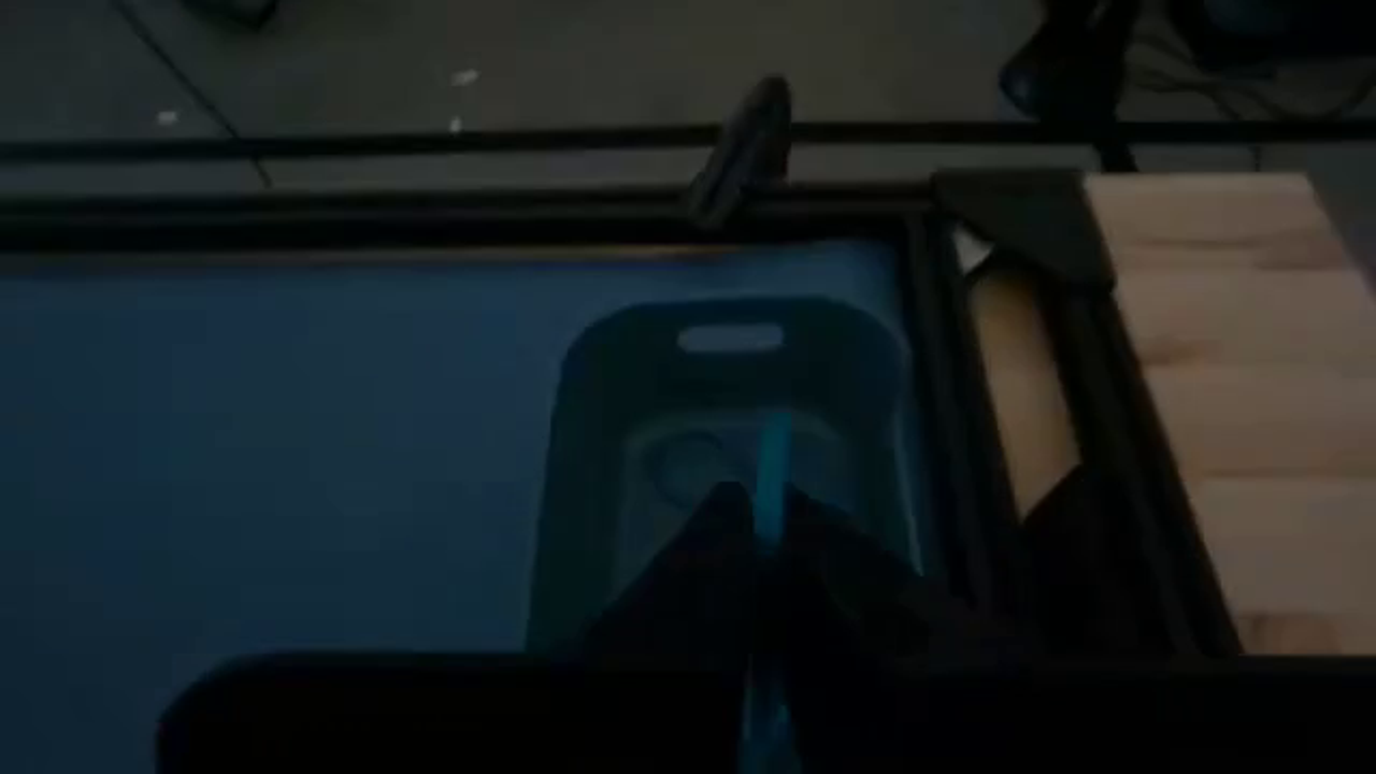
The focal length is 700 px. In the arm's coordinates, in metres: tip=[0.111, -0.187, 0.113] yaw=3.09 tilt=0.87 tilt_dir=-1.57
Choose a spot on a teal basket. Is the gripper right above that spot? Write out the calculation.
Teal basket: pixel (643, 368)
Where the gripper would land: (754, 651)
Offset right in the image ≈ -0.035 m
Offset up in the image ≈ 0.087 m
Image right, in the arm's axes = (cos(yaw), sin(yaw)) = (cos(3.09), sin(3.09)) = (-0.999, 0.052)
Image up, in the arm's axes = (-sin(yaw), cos(yaw)) = (-0.052, -0.999)
Move = offset right × image right + offset up × image up = -0.035 × (-0.999, 0.052) + 0.087 × (-0.052, -0.999) = (0.030, -0.089) m
New position = tip + move = (0.111, -0.187) + (0.030, -0.089) = (0.141, -0.276) m
Distance to move = √(0.030² + (-0.089)²) = 0.094 m
Lined up (within 0.02 m)? 0.094 ≥ 0.02, so no
